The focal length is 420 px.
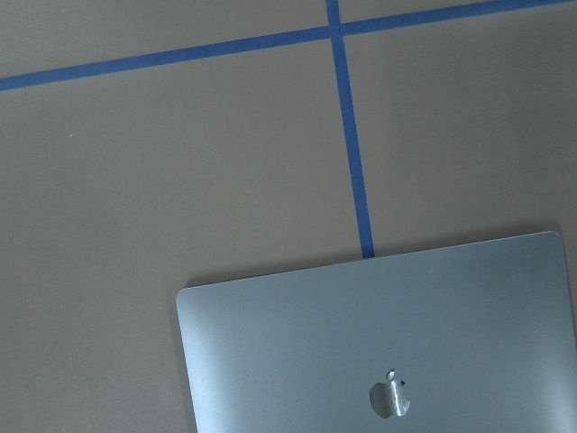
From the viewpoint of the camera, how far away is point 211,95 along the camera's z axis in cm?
33.7

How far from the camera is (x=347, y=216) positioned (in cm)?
33.9

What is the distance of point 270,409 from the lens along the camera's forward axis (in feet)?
1.104

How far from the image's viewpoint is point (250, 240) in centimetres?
34.1

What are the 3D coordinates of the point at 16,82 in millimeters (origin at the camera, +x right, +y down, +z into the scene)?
(-221, -111, 339)

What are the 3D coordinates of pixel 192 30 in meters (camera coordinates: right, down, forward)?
(-0.077, -0.151, 0.335)

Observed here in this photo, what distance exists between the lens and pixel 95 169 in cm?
34.1

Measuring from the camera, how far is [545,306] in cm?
32.6

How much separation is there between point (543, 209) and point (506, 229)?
0.109 ft

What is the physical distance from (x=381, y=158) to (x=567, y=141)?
0.148m

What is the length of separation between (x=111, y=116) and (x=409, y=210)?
25.3 cm

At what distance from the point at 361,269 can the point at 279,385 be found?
11.4 cm

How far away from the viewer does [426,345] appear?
13.01 inches

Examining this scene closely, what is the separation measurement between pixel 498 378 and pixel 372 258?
0.135 m

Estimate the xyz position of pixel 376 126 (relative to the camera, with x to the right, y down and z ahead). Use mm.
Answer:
(70, -73, 335)

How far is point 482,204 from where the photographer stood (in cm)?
33.6

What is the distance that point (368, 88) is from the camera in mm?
334

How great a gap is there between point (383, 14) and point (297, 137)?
0.118 m
